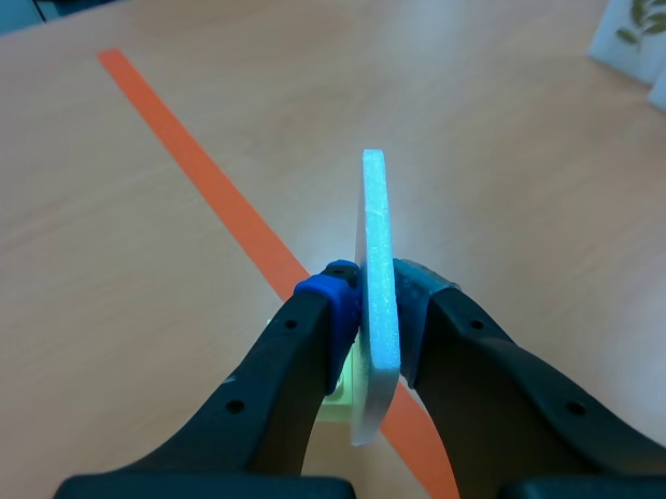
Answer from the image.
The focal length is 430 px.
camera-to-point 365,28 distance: 0.342 metres
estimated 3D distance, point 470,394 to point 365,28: 0.325 metres
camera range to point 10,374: 0.190 metres
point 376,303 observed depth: 0.106 metres
